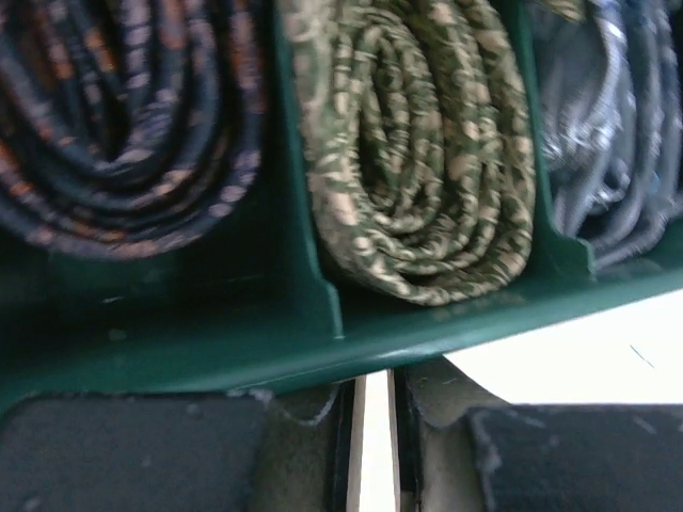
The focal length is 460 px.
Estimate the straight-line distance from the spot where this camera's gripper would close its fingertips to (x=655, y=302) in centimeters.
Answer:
14.8

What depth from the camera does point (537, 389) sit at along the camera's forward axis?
18.5 cm

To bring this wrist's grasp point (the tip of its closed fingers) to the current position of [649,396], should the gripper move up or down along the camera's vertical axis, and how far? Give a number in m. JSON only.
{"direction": "down", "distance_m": 0.046}

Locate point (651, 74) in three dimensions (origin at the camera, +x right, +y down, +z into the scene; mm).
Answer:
(77, -45, 107)

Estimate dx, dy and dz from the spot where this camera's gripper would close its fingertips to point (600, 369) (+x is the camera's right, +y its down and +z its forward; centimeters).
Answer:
(10.3, 3.1, 4.6)

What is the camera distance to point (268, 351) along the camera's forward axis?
0.296 ft

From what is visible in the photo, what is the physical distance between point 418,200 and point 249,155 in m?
0.040

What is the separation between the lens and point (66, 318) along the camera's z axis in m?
0.137

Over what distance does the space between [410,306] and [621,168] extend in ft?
0.217

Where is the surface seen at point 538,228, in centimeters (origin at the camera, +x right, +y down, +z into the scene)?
(4.8, -0.7, 10.8)

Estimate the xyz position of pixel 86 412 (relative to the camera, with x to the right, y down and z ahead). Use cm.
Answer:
(-1.8, 1.1, 3.4)

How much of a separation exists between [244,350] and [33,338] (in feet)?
0.240

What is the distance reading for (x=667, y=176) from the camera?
11.3 cm

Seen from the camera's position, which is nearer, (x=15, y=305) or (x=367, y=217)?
(x=367, y=217)

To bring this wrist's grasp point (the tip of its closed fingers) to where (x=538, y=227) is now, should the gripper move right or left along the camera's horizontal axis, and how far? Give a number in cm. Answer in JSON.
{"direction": "right", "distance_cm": 3.6}

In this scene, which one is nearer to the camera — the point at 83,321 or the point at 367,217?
the point at 367,217

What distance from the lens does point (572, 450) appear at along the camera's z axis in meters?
0.034

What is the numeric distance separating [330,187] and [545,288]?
54 mm

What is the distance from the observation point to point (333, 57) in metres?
0.094

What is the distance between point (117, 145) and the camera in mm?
103

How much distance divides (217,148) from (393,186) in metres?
0.041

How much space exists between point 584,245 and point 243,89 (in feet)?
0.278

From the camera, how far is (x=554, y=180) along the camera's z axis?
11.1 cm

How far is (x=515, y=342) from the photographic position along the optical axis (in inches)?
7.14

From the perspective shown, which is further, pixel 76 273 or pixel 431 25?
pixel 76 273
